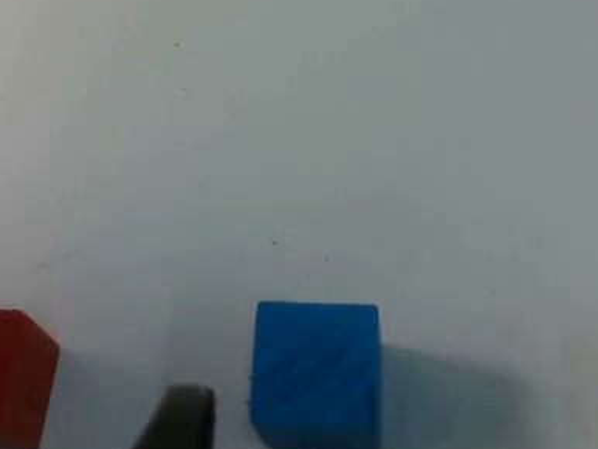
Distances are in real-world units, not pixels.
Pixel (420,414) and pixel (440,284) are 61 mm apart.
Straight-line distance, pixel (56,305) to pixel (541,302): 225 mm.
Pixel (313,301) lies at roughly 439 mm from the camera.
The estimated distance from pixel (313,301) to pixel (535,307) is 98 mm.
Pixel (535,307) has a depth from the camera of 428 mm.
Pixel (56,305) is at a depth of 451 mm.
